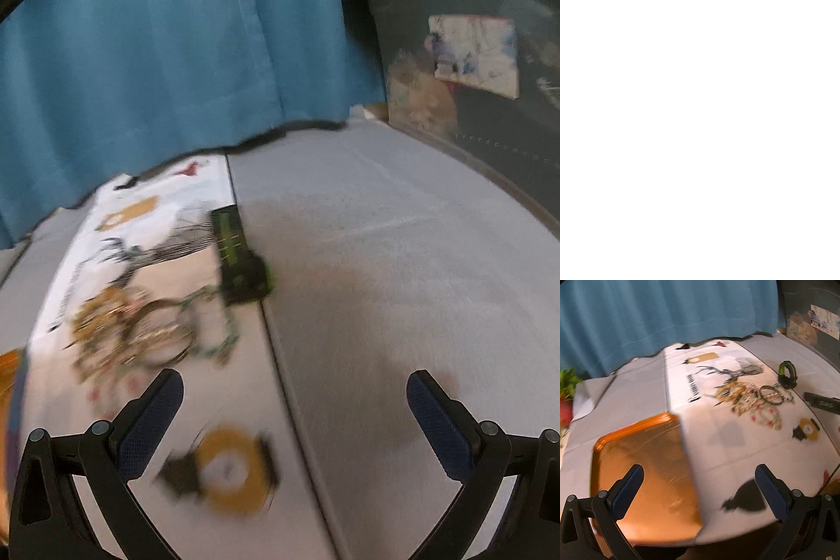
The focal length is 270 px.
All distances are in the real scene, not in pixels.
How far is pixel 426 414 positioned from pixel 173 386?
10.1 cm

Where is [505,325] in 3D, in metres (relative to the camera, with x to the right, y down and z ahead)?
(0.164, 0.031, 0.140)

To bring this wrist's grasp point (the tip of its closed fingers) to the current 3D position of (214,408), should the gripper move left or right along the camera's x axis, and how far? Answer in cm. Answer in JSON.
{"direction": "left", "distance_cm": 5.0}

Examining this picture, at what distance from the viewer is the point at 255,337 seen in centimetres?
18.0

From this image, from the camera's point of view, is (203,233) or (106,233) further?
(106,233)

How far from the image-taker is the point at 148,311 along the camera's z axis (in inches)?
8.47

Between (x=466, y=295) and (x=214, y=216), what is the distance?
0.196 metres

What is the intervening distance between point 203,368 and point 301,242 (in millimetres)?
138

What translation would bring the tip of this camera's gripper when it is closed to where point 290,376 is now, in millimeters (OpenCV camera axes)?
(-1, 17, 29)

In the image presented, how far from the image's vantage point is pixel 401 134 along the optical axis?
0.421 meters

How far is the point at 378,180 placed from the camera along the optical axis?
0.995 ft

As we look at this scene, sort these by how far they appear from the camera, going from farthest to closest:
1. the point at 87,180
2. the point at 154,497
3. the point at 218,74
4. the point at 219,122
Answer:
1. the point at 87,180
2. the point at 219,122
3. the point at 218,74
4. the point at 154,497

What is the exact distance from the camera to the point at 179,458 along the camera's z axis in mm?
127

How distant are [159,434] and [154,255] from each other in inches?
9.16

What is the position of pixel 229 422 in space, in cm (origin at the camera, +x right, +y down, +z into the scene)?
(-3.1, 8.5, 14.1)

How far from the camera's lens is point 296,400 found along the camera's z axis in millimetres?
145

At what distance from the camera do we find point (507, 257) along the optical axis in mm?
178

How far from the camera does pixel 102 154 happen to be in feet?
1.456

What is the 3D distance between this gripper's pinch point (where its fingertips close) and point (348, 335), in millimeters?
55

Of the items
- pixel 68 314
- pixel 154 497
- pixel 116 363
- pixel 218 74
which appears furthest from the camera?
pixel 218 74

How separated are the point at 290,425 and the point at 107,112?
54.9cm

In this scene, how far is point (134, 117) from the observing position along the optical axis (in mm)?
361

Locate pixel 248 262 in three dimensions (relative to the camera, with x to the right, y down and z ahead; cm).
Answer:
(-2.1, -1.2, 17.6)

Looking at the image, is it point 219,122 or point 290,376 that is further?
point 219,122

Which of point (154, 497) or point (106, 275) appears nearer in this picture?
point (154, 497)

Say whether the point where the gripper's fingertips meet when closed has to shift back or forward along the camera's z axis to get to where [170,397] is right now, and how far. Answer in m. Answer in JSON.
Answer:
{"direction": "back", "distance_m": 0.033}

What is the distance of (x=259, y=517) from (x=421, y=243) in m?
0.240
